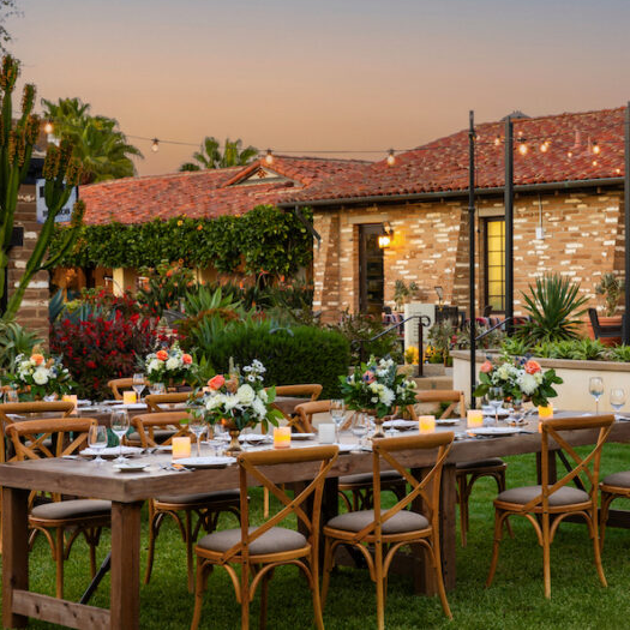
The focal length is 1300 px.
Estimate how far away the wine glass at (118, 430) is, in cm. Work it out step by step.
Edge pixels: (122, 408), (119, 449)
Actual span ≈ 19.1 cm
Apparent span = √((122 - 119)² + (449 - 408)²) = 41 px
Depth = focal length · actual span / apparent span = 1300 · 19.1 / 41 = 605.6 cm
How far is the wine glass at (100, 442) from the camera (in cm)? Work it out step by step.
Edge pixels: (102, 425), (86, 455)
Actual span ≈ 16.0 cm
Apparent span = √((102 - 86)² + (455 - 425)²) = 34 px
Depth = focal length · actual span / apparent span = 1300 · 16.0 / 34 = 611.8 cm
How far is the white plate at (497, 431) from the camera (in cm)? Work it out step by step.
Edge pixels: (466, 431), (520, 431)
Actual span ≈ 29.7 cm
Apparent span = 520 - 466 = 54 px
Depth = focal length · actual span / apparent span = 1300 · 29.7 / 54 = 715.0 cm
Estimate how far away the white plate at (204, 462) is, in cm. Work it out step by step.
Edge pixels: (173, 463), (234, 462)
Actual span ≈ 27.5 cm
Apparent span = √((234 - 173)² + (463 - 462)²) = 61 px
Depth = focal length · actual span / apparent span = 1300 · 27.5 / 61 = 586.1 cm
